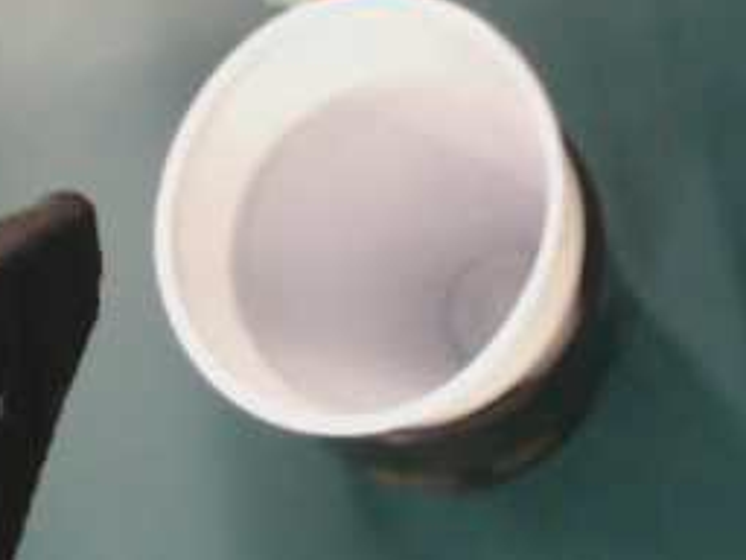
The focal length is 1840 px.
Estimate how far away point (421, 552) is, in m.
0.389
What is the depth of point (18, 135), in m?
0.433
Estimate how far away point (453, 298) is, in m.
0.392
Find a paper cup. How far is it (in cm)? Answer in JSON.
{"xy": [374, 237], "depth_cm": 37.5}
